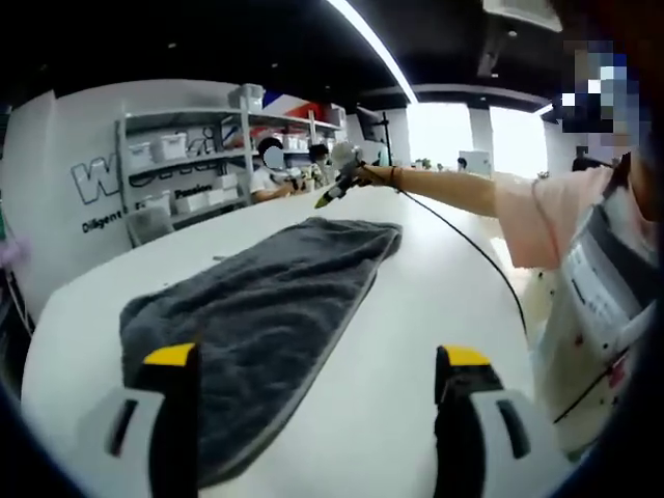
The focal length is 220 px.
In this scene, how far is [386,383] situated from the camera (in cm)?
15.7

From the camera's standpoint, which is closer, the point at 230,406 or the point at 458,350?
the point at 458,350

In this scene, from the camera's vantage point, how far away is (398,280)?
1.031 ft

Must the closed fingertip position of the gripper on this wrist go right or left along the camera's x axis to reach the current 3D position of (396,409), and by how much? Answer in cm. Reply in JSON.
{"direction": "right", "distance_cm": 5.8}

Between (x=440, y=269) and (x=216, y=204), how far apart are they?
7.572 ft

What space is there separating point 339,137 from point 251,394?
5.787 metres

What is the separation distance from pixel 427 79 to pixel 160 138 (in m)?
5.235

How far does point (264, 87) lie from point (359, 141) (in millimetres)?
3022

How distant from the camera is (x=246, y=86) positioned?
2.152 m

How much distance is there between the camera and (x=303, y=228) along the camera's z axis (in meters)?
0.597

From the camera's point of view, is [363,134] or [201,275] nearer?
[201,275]

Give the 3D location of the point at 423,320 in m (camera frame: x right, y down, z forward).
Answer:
(0.114, 0.083, 0.226)

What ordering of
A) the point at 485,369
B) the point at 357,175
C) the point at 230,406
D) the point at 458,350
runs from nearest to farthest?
the point at 485,369 < the point at 458,350 < the point at 230,406 < the point at 357,175

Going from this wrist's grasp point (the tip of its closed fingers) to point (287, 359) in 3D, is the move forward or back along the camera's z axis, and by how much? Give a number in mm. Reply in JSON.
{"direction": "forward", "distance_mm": 63}

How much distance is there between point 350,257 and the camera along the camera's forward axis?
37.4 centimetres

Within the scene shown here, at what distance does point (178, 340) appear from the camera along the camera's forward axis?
19.9 cm

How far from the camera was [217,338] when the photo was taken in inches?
8.21

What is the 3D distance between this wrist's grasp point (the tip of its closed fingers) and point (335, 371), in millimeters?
82

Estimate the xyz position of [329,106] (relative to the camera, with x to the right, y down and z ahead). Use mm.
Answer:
(83, -3545, 4598)

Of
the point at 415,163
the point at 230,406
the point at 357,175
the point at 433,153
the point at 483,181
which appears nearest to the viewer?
the point at 230,406

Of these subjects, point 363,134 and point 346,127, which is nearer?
point 363,134

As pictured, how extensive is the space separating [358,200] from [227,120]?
2627 millimetres

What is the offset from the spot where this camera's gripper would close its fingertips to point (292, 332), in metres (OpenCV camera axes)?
(-0.034, 0.040, 0.097)

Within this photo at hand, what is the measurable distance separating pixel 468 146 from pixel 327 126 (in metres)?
3.505

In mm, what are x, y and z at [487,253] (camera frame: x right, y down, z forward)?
(329, 10, 356)

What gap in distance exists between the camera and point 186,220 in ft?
7.278

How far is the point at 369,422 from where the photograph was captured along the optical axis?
0.123 meters
